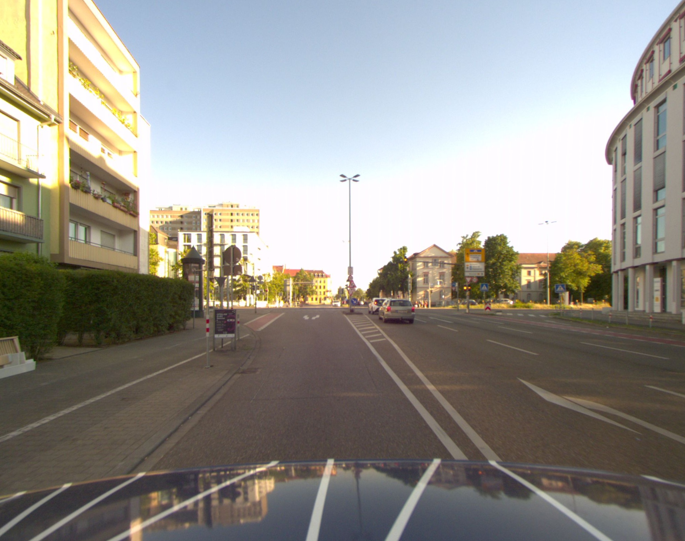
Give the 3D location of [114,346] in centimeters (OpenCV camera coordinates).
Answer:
(-757, 252, 993)

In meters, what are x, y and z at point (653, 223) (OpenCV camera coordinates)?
(22.00, -3.20, 23.67)

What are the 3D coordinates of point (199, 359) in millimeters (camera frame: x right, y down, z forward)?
(-4001, 2501, 8425)

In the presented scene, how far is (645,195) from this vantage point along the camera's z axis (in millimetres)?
24764

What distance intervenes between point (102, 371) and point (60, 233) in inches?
500

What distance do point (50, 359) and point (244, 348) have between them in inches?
197

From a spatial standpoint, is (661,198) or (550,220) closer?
(661,198)

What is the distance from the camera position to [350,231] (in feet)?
111

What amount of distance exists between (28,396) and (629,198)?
36.8 meters

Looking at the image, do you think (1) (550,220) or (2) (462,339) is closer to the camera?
(2) (462,339)

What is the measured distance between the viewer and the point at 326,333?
46.7 ft

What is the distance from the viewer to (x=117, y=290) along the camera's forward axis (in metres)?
9.58

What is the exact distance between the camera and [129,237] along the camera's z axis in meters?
22.0

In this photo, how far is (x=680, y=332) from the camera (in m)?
14.8

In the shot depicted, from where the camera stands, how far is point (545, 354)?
871 centimetres

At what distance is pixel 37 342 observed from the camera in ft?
23.4

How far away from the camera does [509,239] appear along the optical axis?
244 ft

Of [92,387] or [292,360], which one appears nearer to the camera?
[92,387]

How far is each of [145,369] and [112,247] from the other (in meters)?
18.4

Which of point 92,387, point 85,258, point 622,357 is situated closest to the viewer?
point 92,387

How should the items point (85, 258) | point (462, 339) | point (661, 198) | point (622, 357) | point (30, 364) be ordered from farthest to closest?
point (661, 198), point (85, 258), point (462, 339), point (622, 357), point (30, 364)

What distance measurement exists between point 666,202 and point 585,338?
17170 mm

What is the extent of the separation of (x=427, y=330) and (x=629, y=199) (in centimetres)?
2437
